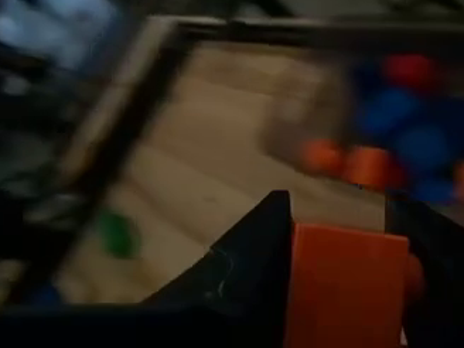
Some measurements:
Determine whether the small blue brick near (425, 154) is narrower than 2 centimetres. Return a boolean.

False

